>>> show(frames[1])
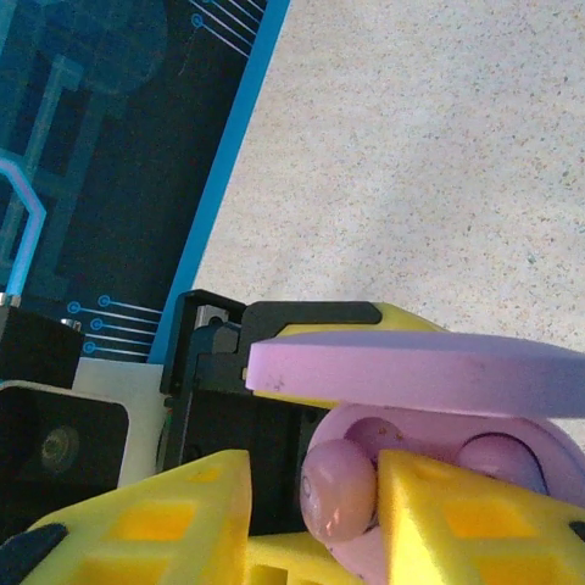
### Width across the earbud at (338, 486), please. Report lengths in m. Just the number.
0.015

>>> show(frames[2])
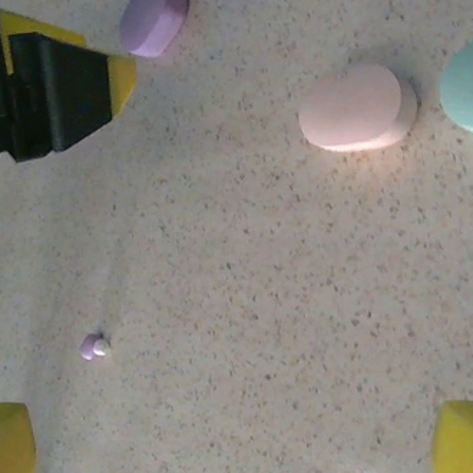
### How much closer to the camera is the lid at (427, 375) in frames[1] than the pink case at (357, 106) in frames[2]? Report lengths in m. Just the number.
0.216

